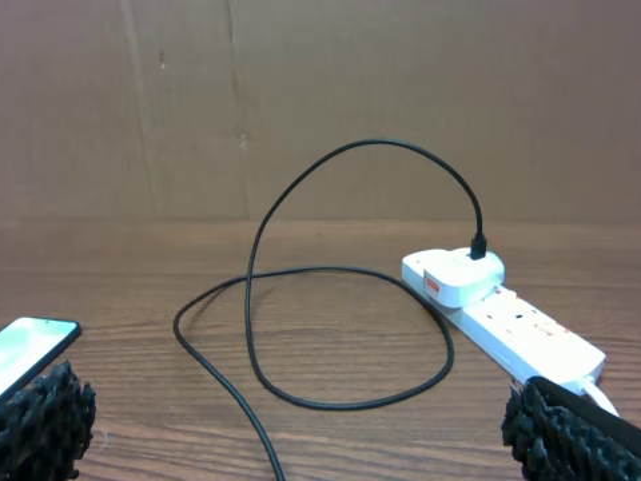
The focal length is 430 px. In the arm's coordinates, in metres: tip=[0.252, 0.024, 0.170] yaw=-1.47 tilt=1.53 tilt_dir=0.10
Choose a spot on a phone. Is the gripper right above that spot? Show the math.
Phone: at (10, 360)
Spot straight below the gripper: below the picture
Gap right in the picture ≈ -0.272 m
Gap up in the picture ≈ 0.218 m
Picture right, in the arm's axes = (cos(yaw), sin(yaw)) = (cos(-1.47), sin(-1.47)) = (0.101, -0.995)
Picture up, in the arm's axes = (-sin(yaw), cos(yaw)) = (0.995, 0.101)
Move = gap right × picture right + gap up × picture up = -0.272 × (0.101, -0.995) + 0.218 × (0.995, 0.101) = (0.189, 0.293) m
Goal = tip + move = (0.252, 0.024) + (0.189, 0.293) = (0.441, 0.317) m
Length of the move = √(0.189² + 0.293²) = 0.349 m
Lined up (within 0.02 m)? 0.349 ≥ 0.02, so no
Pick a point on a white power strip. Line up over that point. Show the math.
White power strip: at (534, 348)
Spot straight below the gripper: below the picture
Gap right in the picture ≈ 0.166 m
Gap up in the picture ≈ 0.192 m
Picture right, in the arm's axes = (cos(yaw), sin(yaw)) = (cos(-1.47), sin(-1.47)) = (0.101, -0.995)
Picture up, in the arm's axes = (-sin(yaw), cos(yaw)) = (0.995, 0.101)
Move = gap right × picture right + gap up × picture up = 0.166 × (0.101, -0.995) + 0.192 × (0.995, 0.101) = (0.208, -0.146) m
Goal = tip + move = (0.252, 0.024) + (0.208, -0.146) = (0.460, -0.122) m
Length of the move = √(0.208² + (-0.146)²) = 0.254 m
Lined up already (within 0.02 m)? 0.254 ≥ 0.02, so no
